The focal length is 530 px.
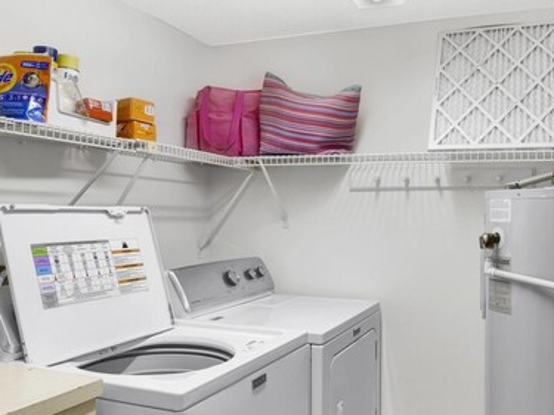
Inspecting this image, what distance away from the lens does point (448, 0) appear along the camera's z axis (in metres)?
2.63

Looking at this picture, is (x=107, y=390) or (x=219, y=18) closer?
(x=107, y=390)

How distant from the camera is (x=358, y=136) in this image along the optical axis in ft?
9.89

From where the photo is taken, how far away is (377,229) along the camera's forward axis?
2958 mm

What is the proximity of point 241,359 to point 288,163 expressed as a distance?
1.42 metres

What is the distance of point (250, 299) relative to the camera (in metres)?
2.87

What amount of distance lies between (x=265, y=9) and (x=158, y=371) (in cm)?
188

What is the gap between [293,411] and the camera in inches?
78.5

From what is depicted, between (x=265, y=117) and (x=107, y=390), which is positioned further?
(x=265, y=117)

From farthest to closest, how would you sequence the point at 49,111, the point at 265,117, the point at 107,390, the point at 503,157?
the point at 265,117 > the point at 503,157 > the point at 49,111 > the point at 107,390

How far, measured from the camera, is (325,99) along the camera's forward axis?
290cm

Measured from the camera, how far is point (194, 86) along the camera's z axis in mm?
3307

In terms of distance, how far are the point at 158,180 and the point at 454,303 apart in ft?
5.72

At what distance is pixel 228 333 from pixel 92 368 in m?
0.52

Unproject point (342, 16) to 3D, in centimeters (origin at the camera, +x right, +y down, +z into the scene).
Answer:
(36, -103, 289)

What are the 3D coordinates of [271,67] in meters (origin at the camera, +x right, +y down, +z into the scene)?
(-0.03, -0.85, 3.25)

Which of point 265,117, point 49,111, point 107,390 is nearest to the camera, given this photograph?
point 107,390

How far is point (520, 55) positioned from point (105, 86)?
201 cm

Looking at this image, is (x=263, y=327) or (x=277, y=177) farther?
(x=277, y=177)

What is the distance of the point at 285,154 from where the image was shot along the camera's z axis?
293cm

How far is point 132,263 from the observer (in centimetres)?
219

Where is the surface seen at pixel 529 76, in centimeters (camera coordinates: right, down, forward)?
(121, -63, 249)

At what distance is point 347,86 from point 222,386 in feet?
6.55
